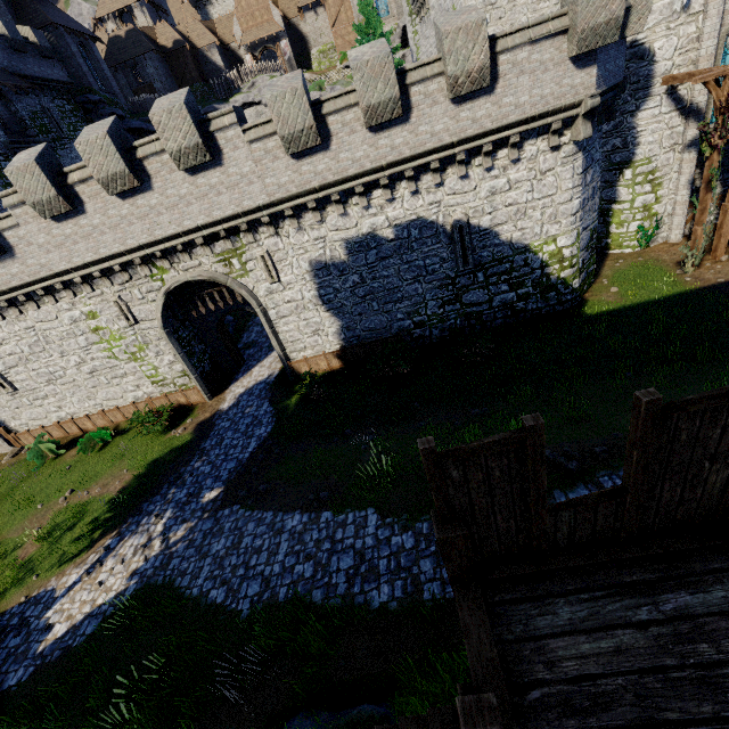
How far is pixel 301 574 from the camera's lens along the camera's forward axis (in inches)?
373

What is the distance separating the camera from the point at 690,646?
341 centimetres

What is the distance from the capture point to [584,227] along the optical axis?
53.1ft

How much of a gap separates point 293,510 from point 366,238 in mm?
11135

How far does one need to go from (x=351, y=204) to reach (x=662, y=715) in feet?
51.0

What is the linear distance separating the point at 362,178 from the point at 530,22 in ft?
22.9

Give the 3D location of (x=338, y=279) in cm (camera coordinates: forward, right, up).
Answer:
(1667, -117, 388)

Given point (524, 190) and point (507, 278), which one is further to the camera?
point (507, 278)

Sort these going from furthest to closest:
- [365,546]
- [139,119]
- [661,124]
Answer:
[139,119]
[661,124]
[365,546]

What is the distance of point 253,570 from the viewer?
1032 cm

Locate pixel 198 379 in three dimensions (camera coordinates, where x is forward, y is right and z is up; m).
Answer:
(19.38, -8.81, -0.82)

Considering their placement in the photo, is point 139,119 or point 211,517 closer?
point 211,517

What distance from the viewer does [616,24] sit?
37.1 ft

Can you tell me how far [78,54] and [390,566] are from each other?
168 ft

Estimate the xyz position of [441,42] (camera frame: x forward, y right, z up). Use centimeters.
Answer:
(1180, 249, 1041)

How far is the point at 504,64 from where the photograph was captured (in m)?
12.2

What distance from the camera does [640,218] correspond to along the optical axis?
19.3 m

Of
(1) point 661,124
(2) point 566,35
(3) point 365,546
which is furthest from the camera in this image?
(1) point 661,124

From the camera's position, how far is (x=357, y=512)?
405 inches

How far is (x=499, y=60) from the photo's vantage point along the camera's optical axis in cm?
1216

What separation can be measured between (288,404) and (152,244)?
29.6ft

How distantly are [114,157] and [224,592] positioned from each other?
14928 millimetres

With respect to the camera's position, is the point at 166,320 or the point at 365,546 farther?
the point at 166,320
